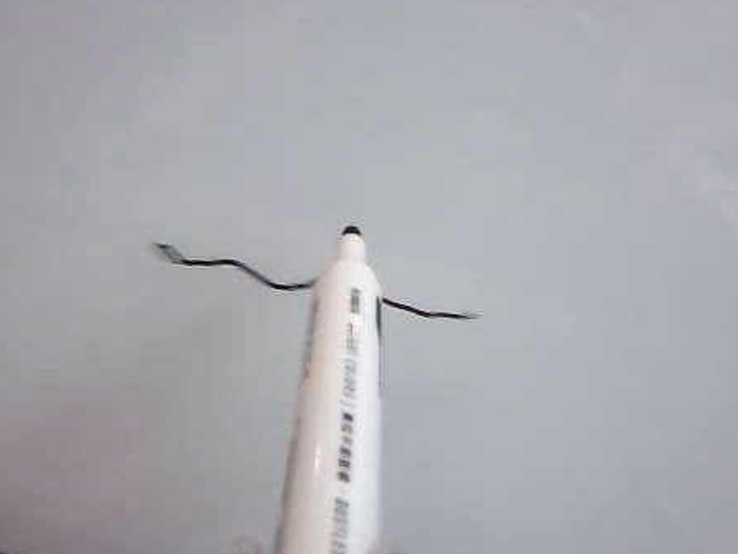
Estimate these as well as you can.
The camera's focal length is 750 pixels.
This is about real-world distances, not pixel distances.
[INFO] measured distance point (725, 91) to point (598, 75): 4.7 cm
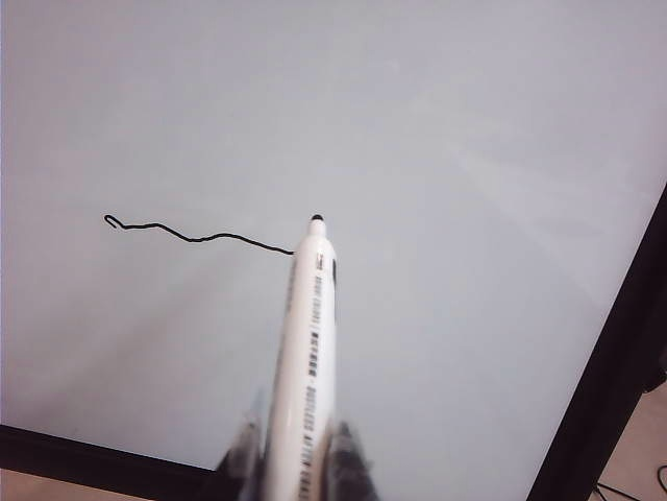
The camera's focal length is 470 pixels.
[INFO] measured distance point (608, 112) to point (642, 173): 4.6 cm
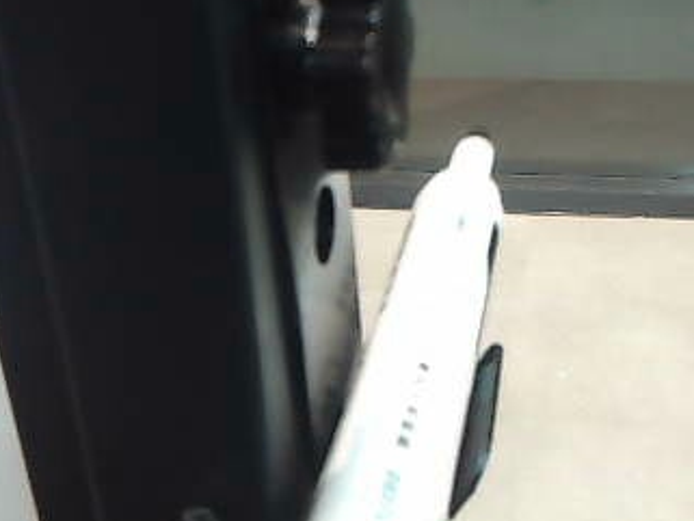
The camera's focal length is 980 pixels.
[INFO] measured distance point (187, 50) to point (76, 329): 3.5 cm
